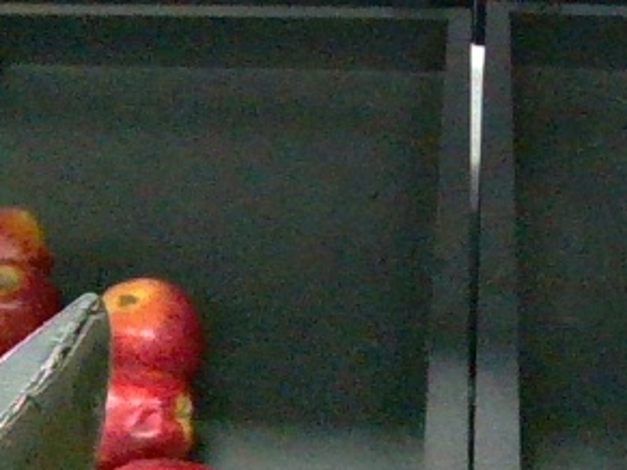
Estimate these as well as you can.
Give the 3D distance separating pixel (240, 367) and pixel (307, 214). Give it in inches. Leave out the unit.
7.3
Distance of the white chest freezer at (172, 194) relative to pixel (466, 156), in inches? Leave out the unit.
No white chest freezer in this image.
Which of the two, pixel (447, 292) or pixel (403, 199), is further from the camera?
pixel (403, 199)
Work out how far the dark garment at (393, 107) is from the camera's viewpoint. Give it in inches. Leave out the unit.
Not found.
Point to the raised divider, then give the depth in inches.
(475, 261), 26.1 inches
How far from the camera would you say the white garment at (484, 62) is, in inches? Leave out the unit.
Not found.
